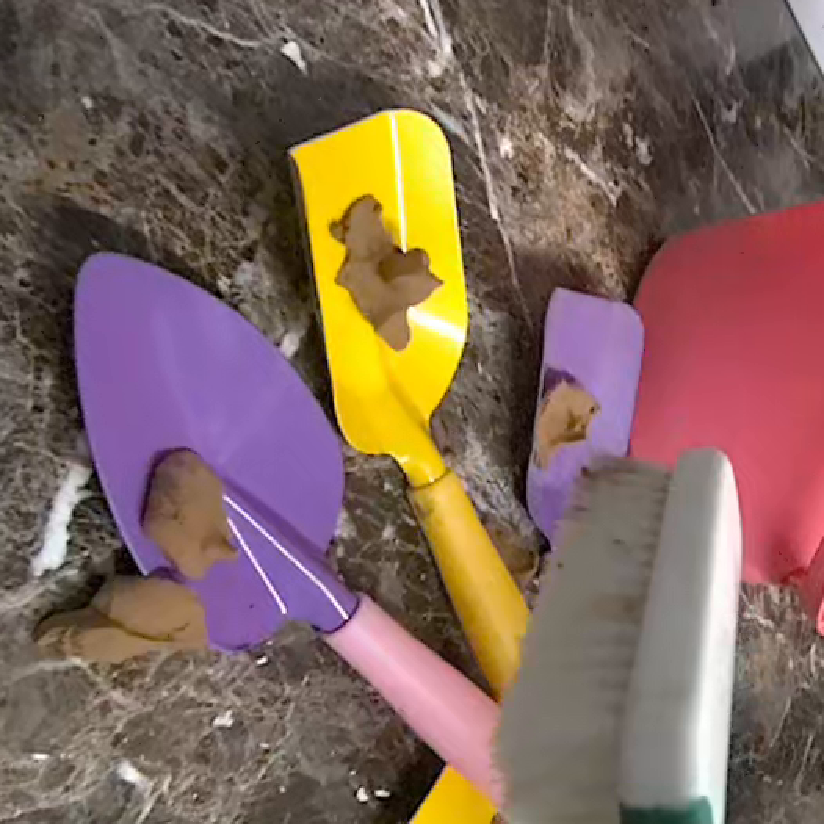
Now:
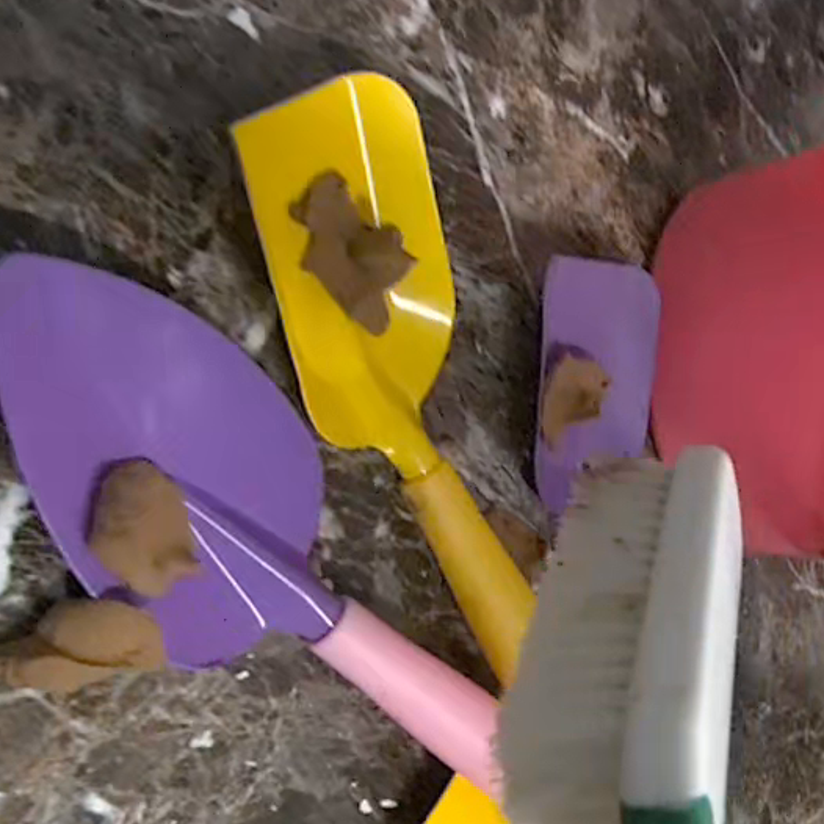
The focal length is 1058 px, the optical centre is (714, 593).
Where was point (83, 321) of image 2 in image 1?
[155, 317]
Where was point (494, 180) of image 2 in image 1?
[500, 215]
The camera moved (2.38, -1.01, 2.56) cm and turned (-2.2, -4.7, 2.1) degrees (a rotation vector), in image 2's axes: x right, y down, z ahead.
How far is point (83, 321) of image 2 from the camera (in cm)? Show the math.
Same point in image 1: (155, 317)
Lens distortion: small, but non-square pixels can throw off triangulation
Depth by eye ≈ 22.8 cm
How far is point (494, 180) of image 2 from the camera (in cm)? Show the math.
Same point in image 1: (500, 215)
Lens distortion: small, but non-square pixels can throw off triangulation
Depth by eye ≈ 36.3 cm
